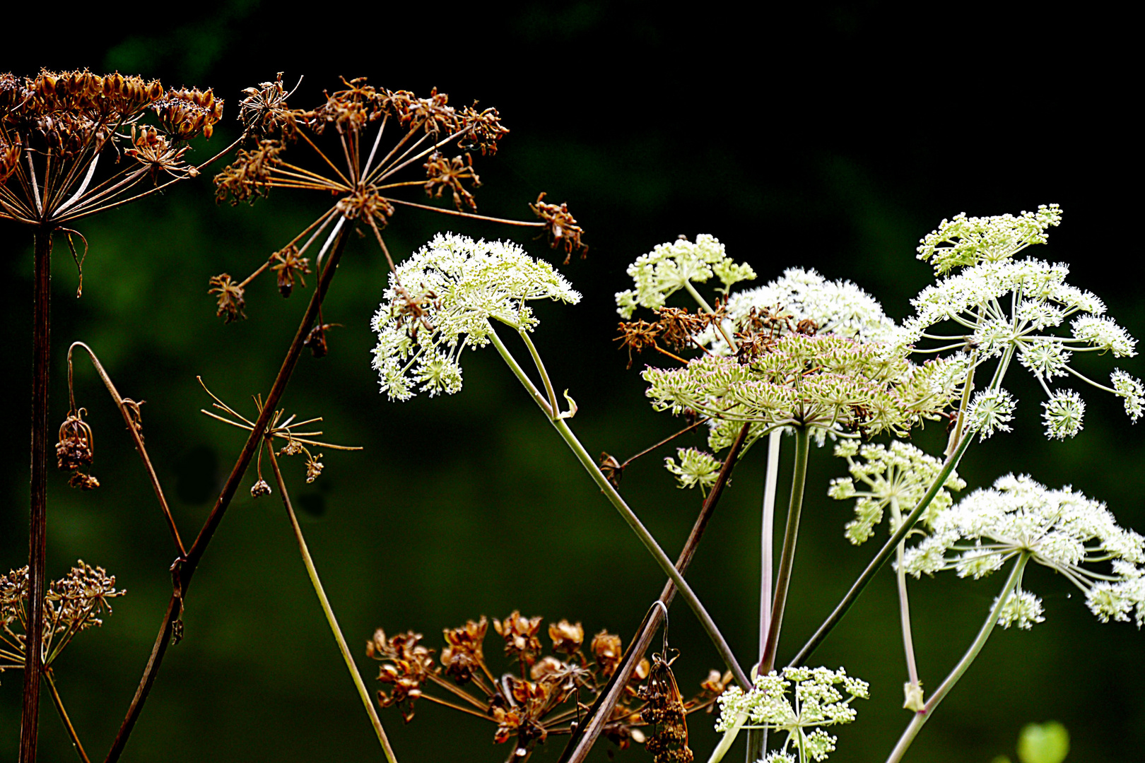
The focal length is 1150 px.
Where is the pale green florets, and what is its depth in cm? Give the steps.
Pixel: (807, 389)
Edge pixels: (647, 391), (956, 387)
Size in the image = sqrt((956 - 647)^2 + (391 - 387)^2) = 309 px
Actual size: about 12.7 cm
Depth = focal length * actual size / size in the image = 1150 * 12.7 / 309 = 47.3 cm
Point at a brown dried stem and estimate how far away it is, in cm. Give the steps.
Pixel: (132, 432)
Edge pixels: (77, 342), (184, 557)
Size in the image = sqrt((184 - 77)^2 + (557 - 342)^2) = 240 px
Actual size: about 9.2 cm
Depth = focal length * actual size / size in the image = 1150 * 9.2 / 240 = 44.1 cm
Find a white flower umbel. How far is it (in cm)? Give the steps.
Pixel: (454, 309)
Edge pixels: (374, 366), (528, 256)
Size in the image = sqrt((528 - 374)^2 + (366 - 256)^2) = 189 px
Actual size: about 7.9 cm
Depth = focal length * actual size / size in the image = 1150 * 7.9 / 189 = 48.1 cm
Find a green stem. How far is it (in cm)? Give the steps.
Pixel: (630, 519)
Edge pixels: (492, 330), (750, 684)
Size in the image = sqrt((750 - 492)^2 + (684 - 330)^2) = 438 px
Actual size: about 18.6 cm
Depth = focal length * actual size / size in the image = 1150 * 18.6 / 438 = 48.8 cm
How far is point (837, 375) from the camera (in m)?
0.469
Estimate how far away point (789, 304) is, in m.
0.552
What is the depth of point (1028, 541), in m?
0.546
